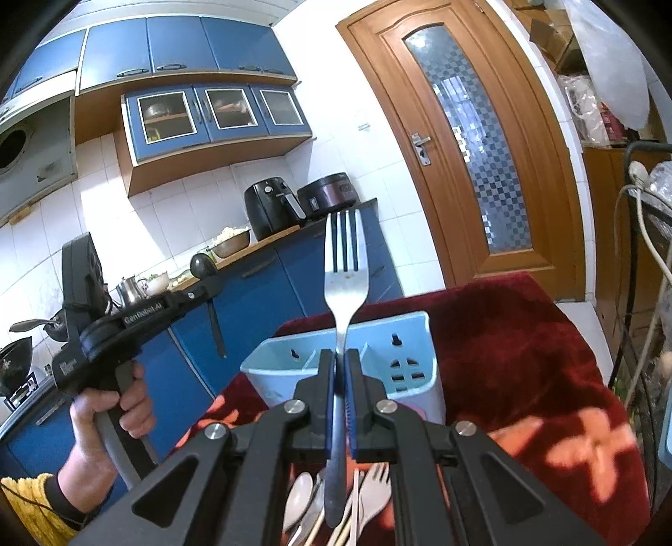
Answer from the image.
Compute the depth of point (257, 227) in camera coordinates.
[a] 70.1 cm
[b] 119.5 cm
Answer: b
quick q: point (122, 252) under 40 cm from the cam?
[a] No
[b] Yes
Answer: a
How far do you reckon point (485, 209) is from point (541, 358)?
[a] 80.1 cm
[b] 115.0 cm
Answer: b
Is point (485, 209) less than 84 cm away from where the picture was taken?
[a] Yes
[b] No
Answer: b
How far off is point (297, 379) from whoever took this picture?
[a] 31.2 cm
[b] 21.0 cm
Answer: b
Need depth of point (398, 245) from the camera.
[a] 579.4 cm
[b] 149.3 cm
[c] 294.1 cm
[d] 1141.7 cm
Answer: b
